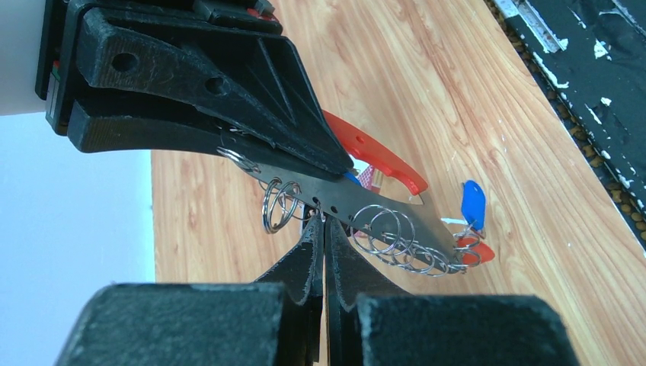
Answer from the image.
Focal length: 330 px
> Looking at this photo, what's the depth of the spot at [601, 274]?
23.9 centimetres
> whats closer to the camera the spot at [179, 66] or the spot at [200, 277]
The spot at [179, 66]
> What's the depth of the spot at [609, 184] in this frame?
24.6 centimetres
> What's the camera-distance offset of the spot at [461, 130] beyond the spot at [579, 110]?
5.7 centimetres
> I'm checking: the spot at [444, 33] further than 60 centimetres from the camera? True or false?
False
